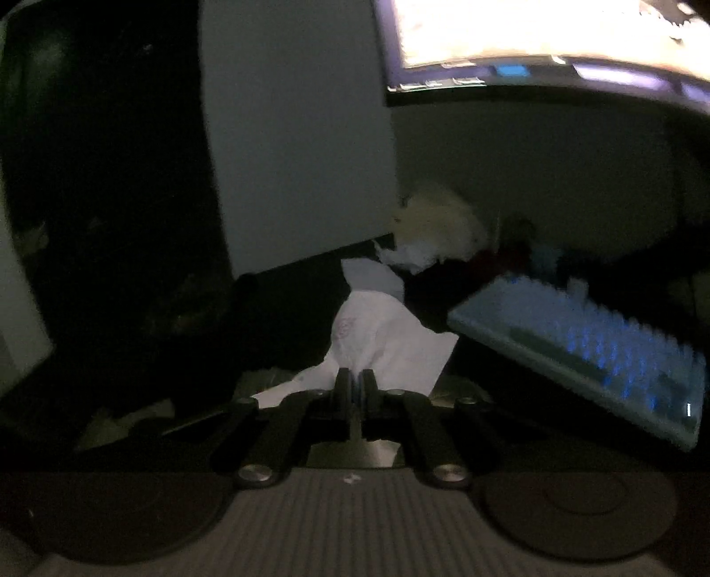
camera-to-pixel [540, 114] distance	48.7 cm.
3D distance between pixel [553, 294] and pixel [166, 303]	57.4 cm.
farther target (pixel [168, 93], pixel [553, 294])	Pixel [168, 93].
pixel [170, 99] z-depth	101.6 cm.
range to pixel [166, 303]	47.2 cm.
